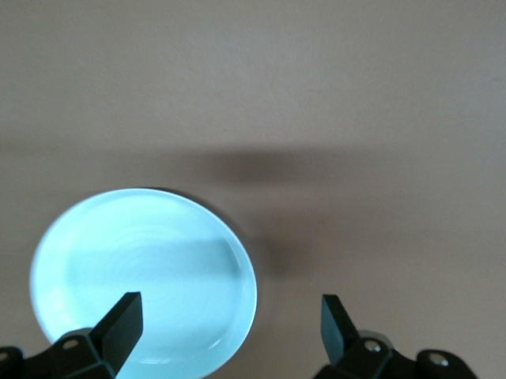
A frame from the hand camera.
- How much more must the gripper move forward for its fingers to be level with the plate seen at <143, 276>? Reply in plain English.
- Something like 10.1cm.
- aligned with the plate seen at <143, 276> within 5cm? True or false?
- False
